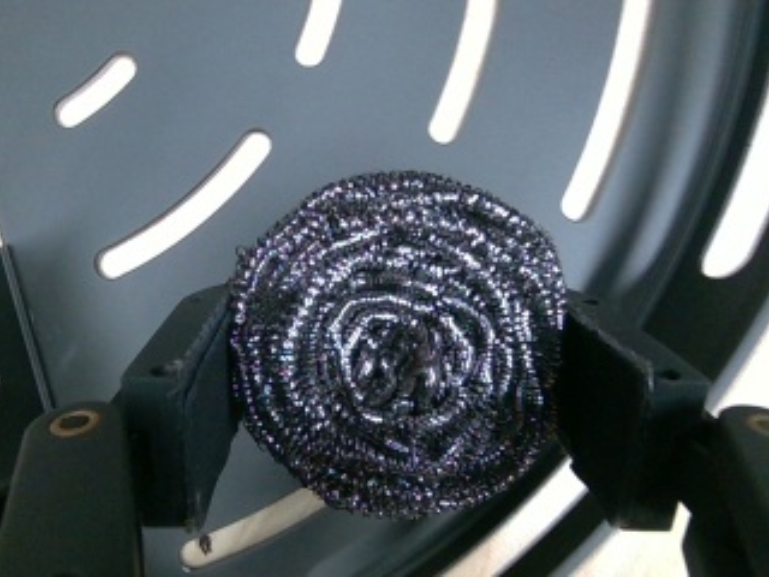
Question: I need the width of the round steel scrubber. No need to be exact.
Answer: roughly 54 mm

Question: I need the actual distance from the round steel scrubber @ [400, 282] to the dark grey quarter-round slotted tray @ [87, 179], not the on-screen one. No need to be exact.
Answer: roughly 100 mm

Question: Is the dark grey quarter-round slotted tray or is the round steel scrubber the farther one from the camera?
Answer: the dark grey quarter-round slotted tray

